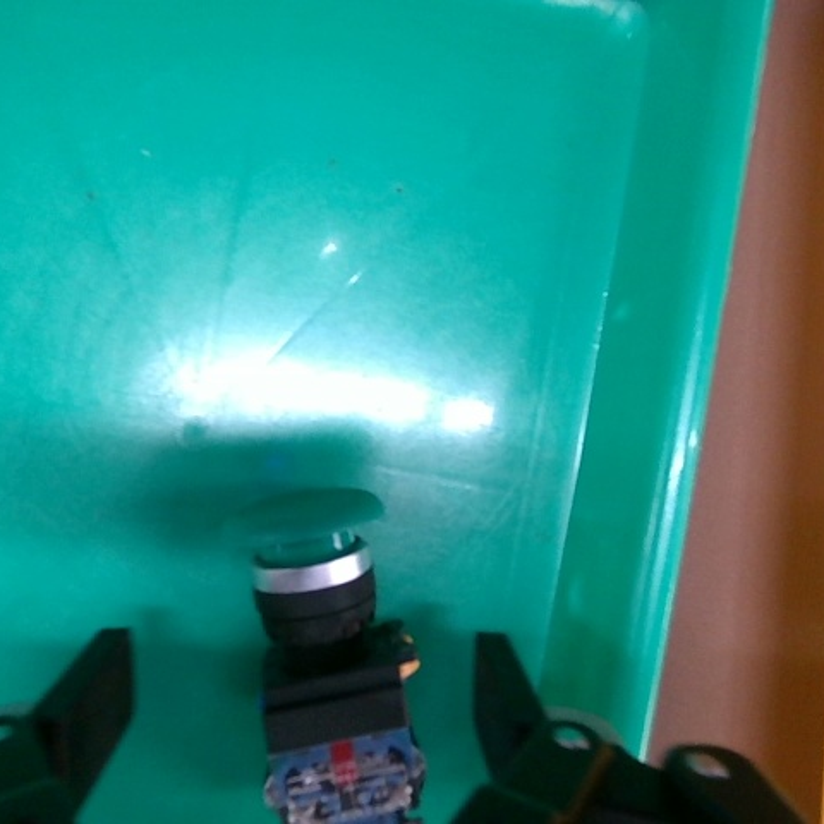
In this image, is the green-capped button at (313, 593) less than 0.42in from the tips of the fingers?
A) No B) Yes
A

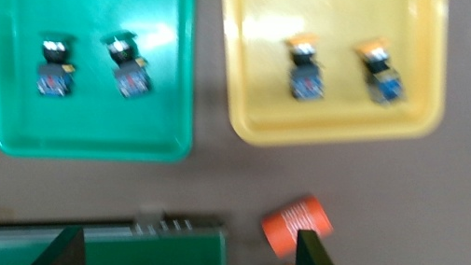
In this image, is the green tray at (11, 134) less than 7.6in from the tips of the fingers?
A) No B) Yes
A

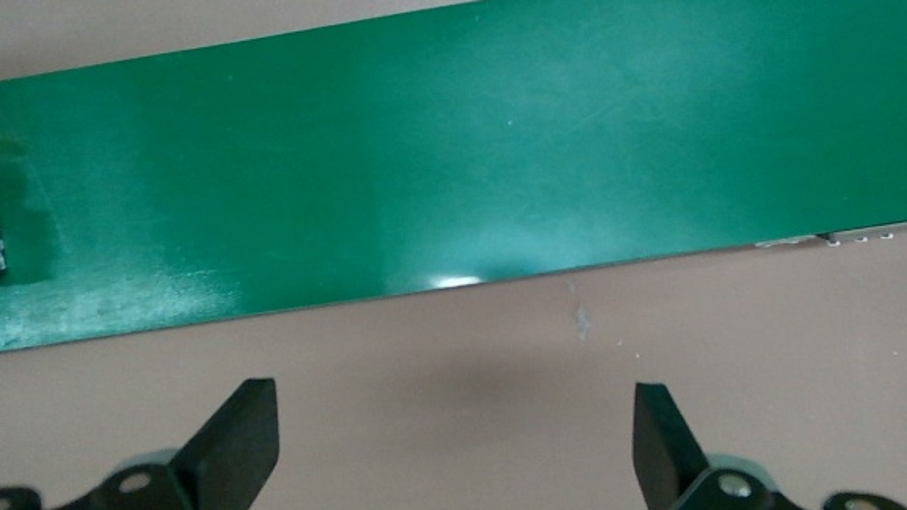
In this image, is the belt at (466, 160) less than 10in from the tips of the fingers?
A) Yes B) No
A

